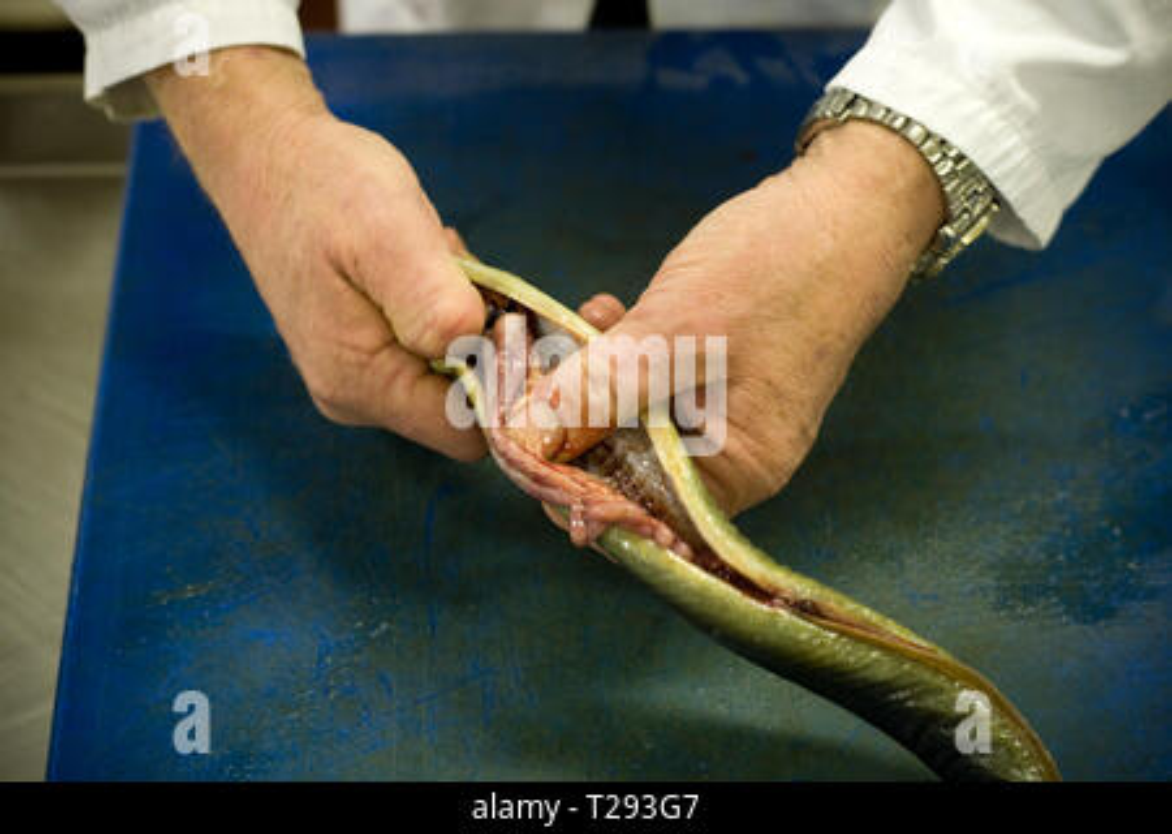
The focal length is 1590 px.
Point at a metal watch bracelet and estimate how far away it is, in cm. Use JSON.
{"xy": [936, 155], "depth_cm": 54.0}
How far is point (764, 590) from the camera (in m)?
0.486
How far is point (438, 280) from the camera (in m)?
0.522
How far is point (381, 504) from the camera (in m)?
0.609
